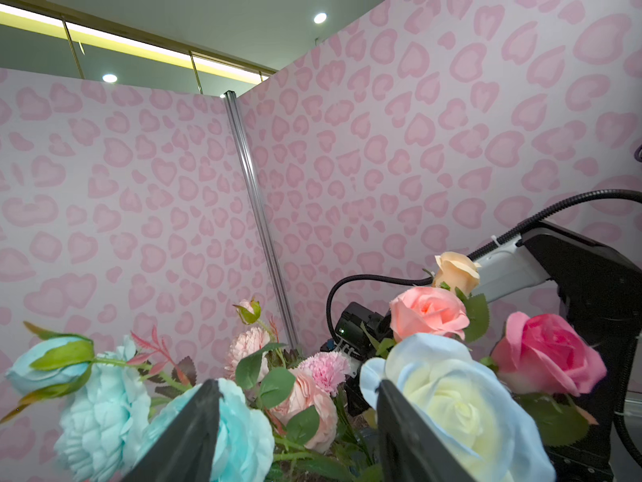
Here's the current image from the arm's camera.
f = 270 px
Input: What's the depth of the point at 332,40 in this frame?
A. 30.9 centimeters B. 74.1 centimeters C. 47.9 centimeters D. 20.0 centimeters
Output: B
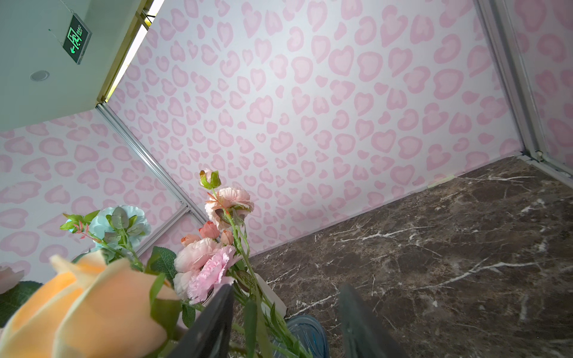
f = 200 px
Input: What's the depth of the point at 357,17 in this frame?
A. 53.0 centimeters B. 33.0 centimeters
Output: A
